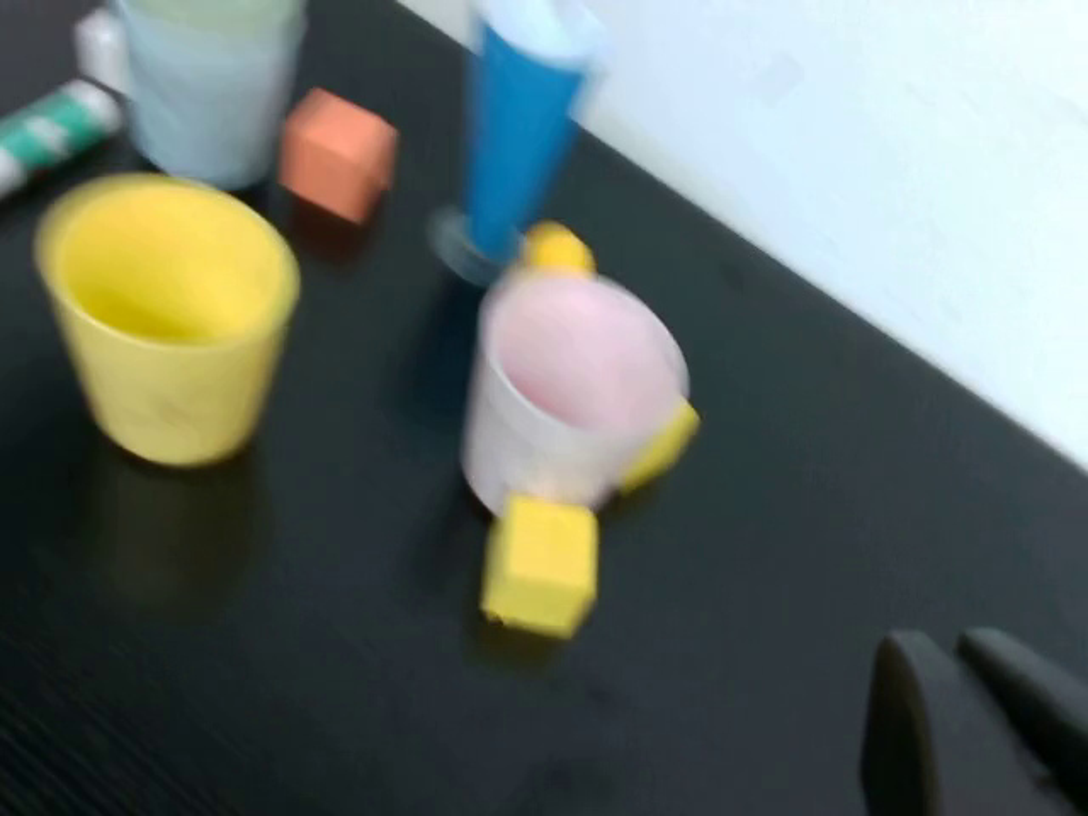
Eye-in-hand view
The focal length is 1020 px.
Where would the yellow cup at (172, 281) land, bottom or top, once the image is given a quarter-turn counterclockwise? Bottom.
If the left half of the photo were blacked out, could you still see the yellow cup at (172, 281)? No.
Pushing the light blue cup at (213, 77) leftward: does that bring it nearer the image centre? No.
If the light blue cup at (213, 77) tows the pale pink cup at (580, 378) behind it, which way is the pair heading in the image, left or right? Left.
